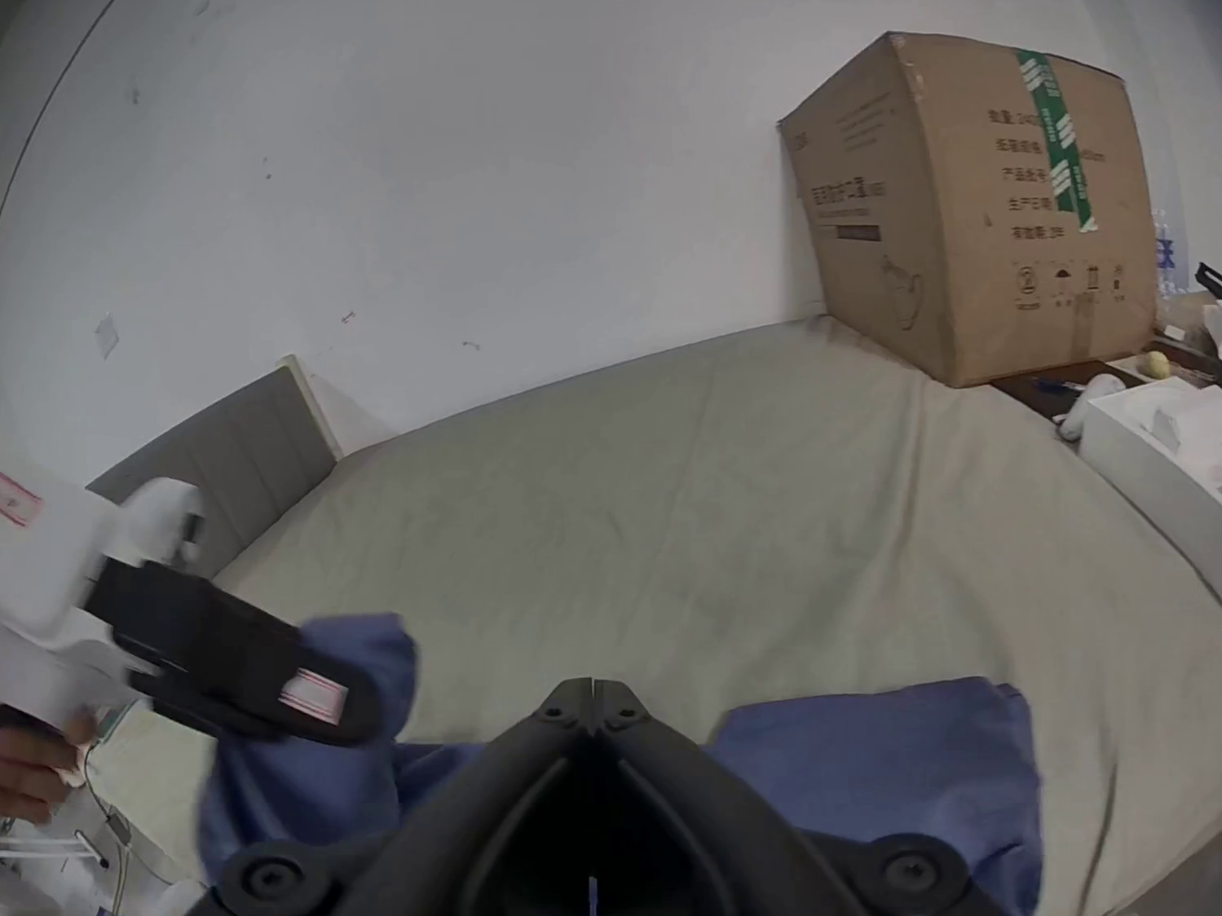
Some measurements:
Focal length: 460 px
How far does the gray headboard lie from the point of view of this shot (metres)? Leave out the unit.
1.057
